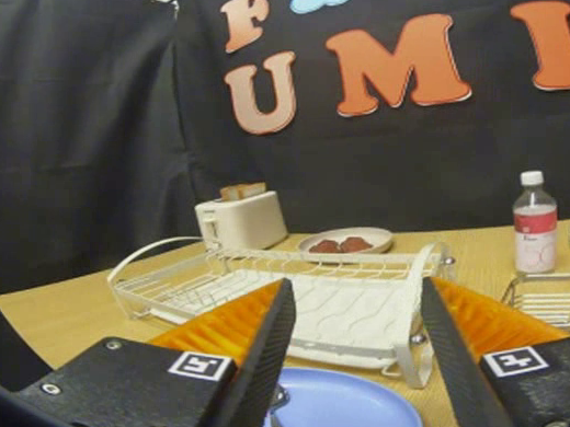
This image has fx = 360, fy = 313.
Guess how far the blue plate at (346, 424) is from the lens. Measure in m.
0.235
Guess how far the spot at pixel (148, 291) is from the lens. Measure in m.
0.594
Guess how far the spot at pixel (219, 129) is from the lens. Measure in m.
1.075
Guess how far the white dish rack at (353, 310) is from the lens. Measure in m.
0.441
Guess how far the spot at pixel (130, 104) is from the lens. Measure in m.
1.030
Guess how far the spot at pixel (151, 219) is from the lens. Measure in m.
1.127
